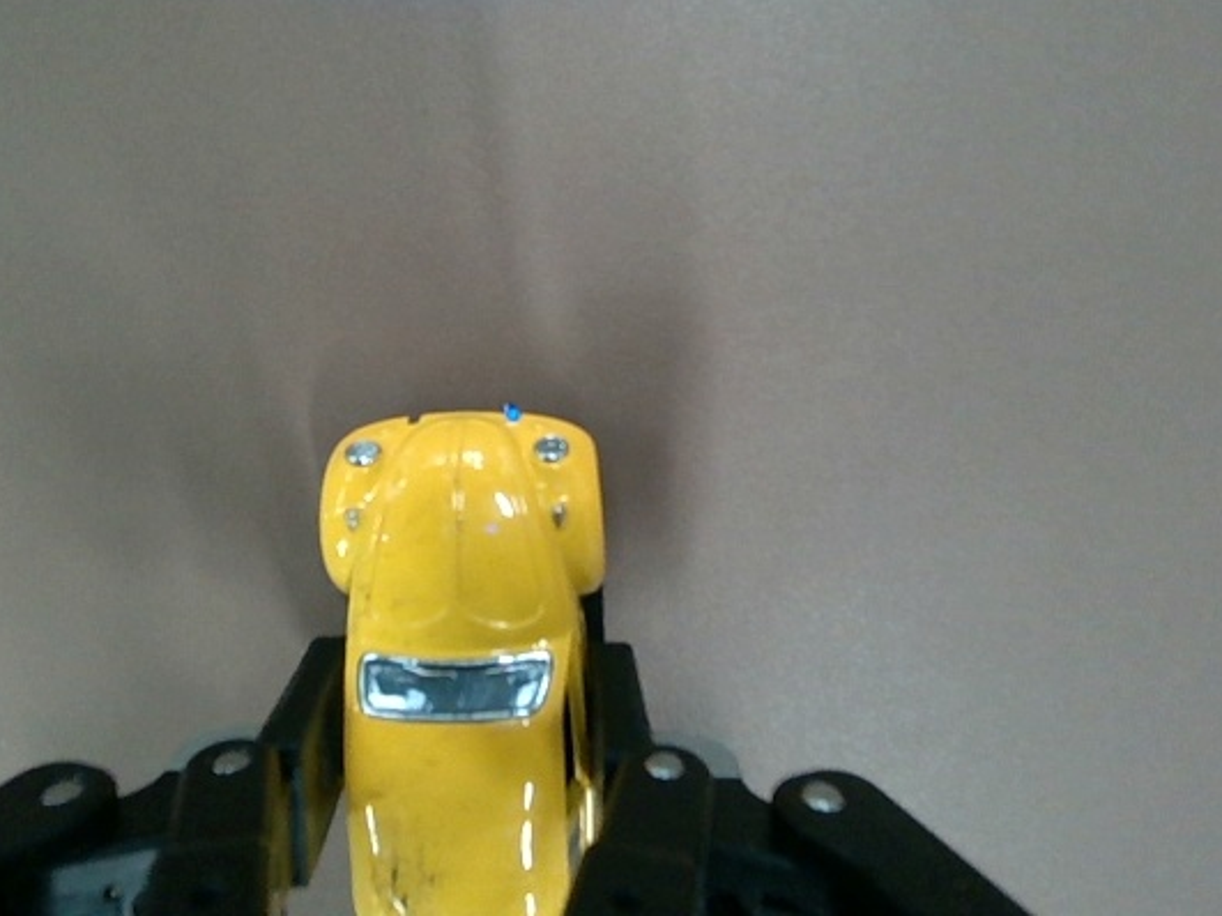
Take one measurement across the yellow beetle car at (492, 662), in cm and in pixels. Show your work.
Physical span ≈ 3.6 cm
Opposite edges: (345, 672), (584, 657)
Span in pixels = √((584 − 345)² + (672 − 657)²) = 239 px
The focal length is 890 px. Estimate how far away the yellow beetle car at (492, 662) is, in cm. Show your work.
Distance from the camera = focal length × physical span / span in pixels = 890 × 3.6 / 239 = 13.4 cm
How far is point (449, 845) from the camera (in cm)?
13.0
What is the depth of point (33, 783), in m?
0.110
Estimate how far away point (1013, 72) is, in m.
0.143
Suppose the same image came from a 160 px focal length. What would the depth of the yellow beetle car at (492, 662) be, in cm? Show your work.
Distance from the camera = focal length × physical span / span in pixels = 160 × 3.6 / 239 = 2.4 cm
